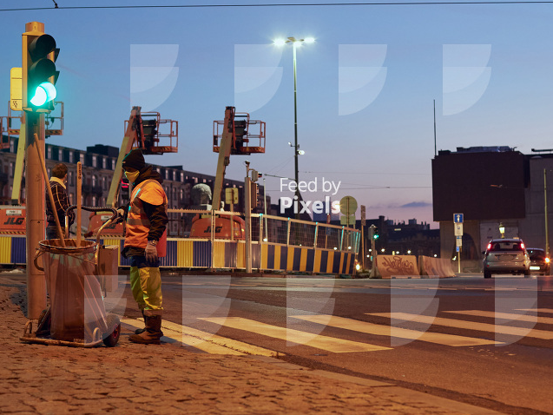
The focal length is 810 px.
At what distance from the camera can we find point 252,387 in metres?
5.55

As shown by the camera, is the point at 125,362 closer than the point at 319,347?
Yes

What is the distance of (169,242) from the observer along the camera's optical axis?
29.1 meters

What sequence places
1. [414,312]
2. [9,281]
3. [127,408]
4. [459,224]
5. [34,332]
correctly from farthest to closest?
[459,224] > [9,281] > [414,312] > [34,332] > [127,408]

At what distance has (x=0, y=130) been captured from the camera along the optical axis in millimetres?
40493

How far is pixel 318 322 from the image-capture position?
35.8 feet

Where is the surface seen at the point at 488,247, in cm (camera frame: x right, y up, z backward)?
(814, -155, -3104)

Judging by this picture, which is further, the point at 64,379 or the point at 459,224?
the point at 459,224

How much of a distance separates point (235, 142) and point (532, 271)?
15.8m

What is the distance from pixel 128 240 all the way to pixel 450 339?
3.70 meters

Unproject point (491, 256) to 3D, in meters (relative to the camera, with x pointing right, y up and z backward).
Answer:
(8.12, -1.85, -30.43)

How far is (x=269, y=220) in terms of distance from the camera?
99.3ft

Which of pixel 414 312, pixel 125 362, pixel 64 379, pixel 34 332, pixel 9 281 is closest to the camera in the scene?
pixel 64 379

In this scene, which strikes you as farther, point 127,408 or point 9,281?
point 9,281

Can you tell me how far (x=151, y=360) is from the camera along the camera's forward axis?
22.6 feet

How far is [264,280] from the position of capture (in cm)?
2277

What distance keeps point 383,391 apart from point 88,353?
2830 millimetres

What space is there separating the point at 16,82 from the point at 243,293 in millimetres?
7891

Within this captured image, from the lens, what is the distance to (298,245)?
105ft

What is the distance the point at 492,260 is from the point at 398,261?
3824 millimetres

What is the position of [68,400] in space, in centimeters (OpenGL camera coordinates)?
(-123, -114, -488)

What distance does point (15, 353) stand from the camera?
6898mm

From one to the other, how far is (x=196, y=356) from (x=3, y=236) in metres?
24.1
